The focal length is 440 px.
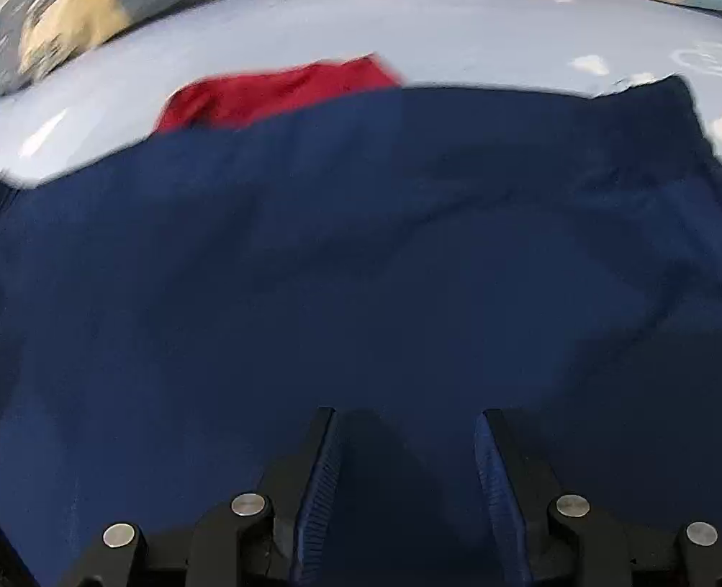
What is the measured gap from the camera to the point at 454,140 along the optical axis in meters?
0.192

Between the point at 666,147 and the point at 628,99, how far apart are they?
30mm

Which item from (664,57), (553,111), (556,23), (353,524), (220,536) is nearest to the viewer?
(220,536)

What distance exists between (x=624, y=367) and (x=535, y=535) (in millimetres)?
87

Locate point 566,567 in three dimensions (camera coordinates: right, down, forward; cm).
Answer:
(3.4, 4.6, 5.8)

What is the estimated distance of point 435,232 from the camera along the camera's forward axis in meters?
0.170

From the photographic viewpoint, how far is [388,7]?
37.6cm

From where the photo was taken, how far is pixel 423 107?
204mm

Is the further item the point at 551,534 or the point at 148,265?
the point at 148,265

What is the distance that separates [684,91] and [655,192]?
0.058m

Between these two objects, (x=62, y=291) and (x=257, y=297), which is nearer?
(x=257, y=297)

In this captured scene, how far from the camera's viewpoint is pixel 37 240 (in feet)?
0.810

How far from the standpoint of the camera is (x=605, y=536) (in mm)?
59

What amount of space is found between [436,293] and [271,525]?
103mm

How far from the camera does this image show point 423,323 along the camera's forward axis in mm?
151

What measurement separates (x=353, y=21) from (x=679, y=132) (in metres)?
0.319

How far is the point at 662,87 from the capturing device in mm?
159

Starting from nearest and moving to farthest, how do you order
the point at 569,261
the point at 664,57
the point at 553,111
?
1. the point at 569,261
2. the point at 553,111
3. the point at 664,57

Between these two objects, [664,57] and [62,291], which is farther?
[664,57]

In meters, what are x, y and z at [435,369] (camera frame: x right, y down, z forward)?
(0.024, 0.025, 0.141)

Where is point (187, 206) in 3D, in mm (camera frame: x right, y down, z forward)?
(-90, -45, 213)

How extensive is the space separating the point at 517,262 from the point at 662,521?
0.106 m

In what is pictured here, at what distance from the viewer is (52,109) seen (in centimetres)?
46.6
